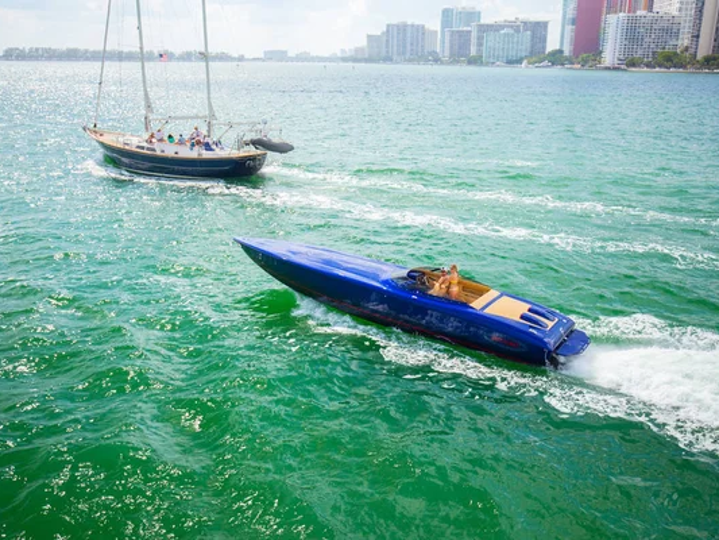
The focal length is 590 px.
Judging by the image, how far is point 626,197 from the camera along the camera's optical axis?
30.1 meters

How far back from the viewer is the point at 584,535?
9950 millimetres

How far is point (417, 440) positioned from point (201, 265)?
1244cm

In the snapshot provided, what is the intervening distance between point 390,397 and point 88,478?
6396 millimetres

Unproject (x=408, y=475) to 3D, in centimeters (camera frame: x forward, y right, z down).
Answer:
(1137, 94, 395)

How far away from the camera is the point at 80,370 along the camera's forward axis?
48.4ft

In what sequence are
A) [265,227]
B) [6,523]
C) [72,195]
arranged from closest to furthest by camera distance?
[6,523] < [265,227] < [72,195]

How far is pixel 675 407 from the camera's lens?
12891mm

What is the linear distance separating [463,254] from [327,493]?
44.6 ft

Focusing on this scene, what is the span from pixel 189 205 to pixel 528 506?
24103mm

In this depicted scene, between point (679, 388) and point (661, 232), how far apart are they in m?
13.3

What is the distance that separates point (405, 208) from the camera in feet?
95.5

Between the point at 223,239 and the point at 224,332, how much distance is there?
8916 millimetres

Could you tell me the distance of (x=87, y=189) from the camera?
33.1 m

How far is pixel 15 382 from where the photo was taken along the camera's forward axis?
46.7 feet

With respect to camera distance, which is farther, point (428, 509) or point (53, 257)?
point (53, 257)

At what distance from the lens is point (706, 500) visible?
1059 cm

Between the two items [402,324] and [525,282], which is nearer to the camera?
[402,324]

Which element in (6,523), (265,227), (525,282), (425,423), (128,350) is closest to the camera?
(6,523)

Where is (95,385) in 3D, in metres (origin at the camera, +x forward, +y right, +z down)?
(14.21, -6.26, 2.73)

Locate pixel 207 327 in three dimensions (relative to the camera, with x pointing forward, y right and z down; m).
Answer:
(17.09, -4.36, 1.64)

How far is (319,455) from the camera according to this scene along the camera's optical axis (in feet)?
39.0

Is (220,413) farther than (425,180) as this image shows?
No
